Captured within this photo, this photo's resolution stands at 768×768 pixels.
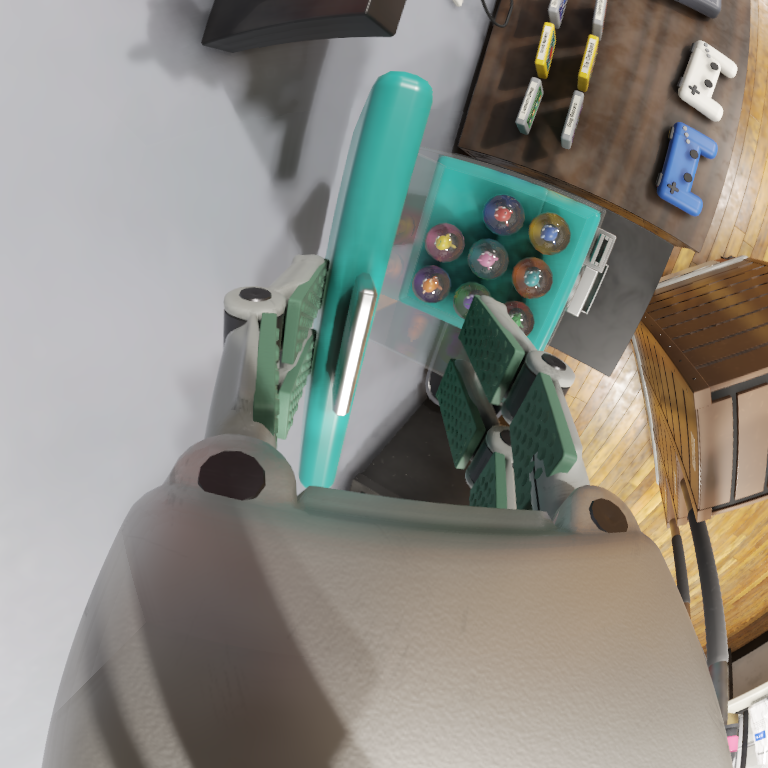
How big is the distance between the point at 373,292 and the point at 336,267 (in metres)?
0.02

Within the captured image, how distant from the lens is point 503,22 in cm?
35.7

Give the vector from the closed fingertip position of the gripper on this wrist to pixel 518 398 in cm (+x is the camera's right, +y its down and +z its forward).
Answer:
(3.7, 1.6, -3.2)

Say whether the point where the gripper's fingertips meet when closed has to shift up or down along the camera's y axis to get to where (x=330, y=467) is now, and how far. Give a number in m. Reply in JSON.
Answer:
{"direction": "down", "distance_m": 0.052}

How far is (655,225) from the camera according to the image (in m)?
0.41

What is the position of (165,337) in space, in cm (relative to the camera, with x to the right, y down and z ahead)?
(-17.4, -3.7, 24.2)

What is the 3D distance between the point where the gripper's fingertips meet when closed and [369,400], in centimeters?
67.0

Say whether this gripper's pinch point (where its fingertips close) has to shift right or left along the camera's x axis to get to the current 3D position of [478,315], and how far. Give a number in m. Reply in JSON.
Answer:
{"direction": "right", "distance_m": 0.033}

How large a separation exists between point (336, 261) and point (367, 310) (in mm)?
24

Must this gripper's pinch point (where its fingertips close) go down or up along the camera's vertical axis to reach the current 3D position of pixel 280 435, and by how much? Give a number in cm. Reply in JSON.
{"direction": "down", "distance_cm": 2.9}

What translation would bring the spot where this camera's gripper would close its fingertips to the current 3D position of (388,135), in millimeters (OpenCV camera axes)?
(-1, -62, -42)

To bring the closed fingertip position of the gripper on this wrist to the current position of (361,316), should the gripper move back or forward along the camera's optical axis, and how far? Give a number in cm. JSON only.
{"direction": "back", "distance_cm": 2.4}

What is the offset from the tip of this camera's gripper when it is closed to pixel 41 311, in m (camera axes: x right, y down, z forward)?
(-0.207, -0.032, 0.008)

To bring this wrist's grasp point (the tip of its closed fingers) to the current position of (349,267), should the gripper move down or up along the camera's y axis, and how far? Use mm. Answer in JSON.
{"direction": "up", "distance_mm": 27}

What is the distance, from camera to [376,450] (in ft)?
3.60

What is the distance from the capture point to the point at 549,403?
7.5 cm

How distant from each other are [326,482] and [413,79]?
0.571 ft

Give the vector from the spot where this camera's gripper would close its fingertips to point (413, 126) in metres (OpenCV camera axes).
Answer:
(0.007, -0.066, -0.042)

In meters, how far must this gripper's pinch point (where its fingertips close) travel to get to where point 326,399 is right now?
0.03

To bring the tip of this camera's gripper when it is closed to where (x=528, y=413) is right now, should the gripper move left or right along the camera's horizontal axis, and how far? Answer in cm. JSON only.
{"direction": "right", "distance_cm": 3.6}
